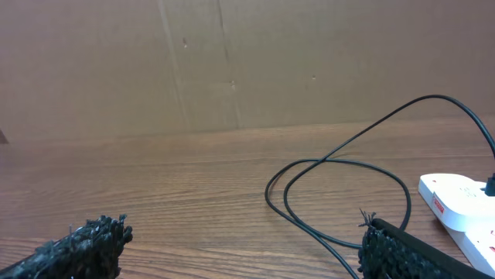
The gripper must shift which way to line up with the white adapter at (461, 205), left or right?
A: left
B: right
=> B
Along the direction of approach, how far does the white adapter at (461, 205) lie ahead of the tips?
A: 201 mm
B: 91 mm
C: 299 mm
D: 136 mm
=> D
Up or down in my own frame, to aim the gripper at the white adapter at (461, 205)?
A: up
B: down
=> B
